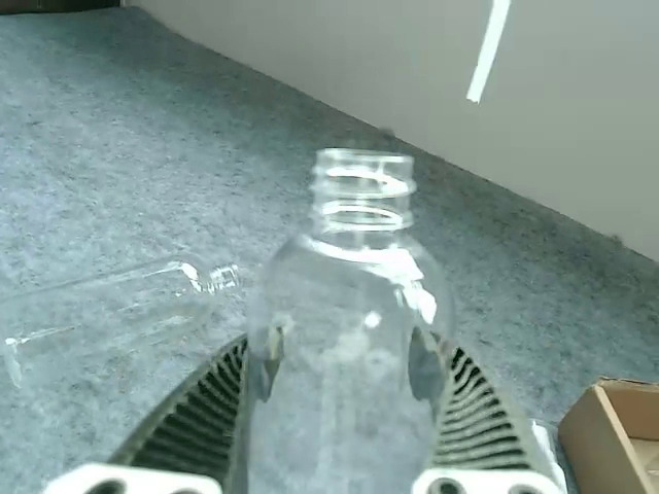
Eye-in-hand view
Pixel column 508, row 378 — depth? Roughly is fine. 28 cm
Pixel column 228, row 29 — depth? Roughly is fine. 58 cm
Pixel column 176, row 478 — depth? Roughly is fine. 7 cm
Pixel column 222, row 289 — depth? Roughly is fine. 29 cm
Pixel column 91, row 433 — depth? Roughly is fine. 20 cm
